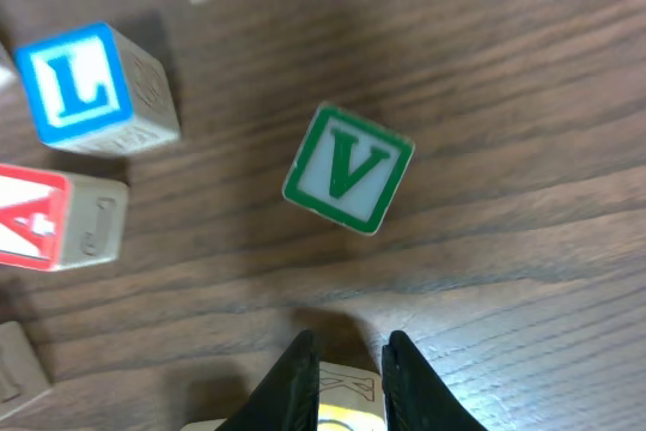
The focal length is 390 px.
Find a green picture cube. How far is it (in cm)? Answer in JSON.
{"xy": [353, 156], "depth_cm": 11.1}
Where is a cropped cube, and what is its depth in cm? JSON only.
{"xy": [5, 382], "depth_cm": 13.1}
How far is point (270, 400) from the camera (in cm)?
6.2
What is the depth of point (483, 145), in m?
0.14
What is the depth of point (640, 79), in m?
0.14
